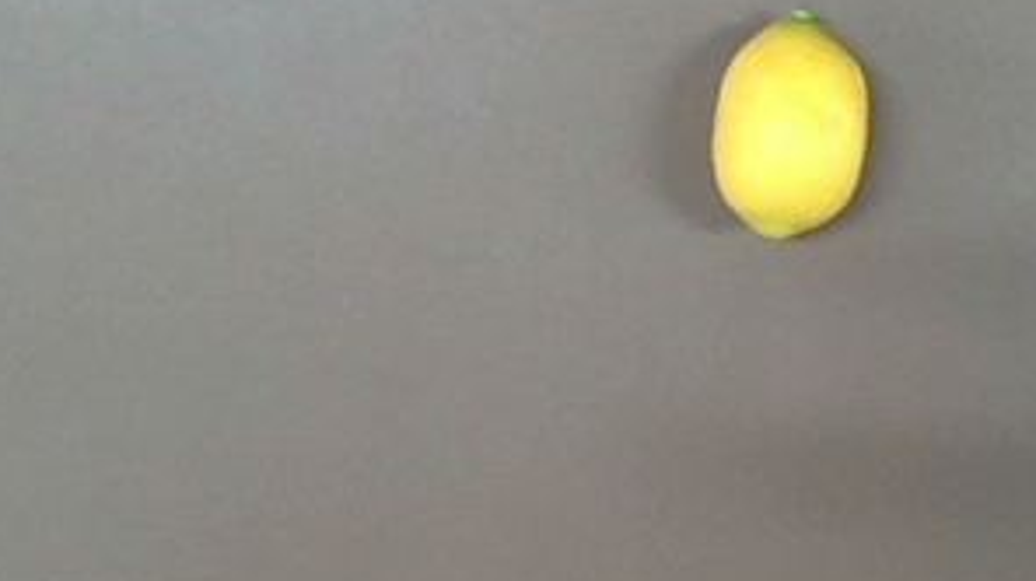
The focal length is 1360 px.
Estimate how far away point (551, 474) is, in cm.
62.2
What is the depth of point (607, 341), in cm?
61.0
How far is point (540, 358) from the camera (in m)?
0.612
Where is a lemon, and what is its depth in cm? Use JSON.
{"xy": [792, 89], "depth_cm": 53.5}
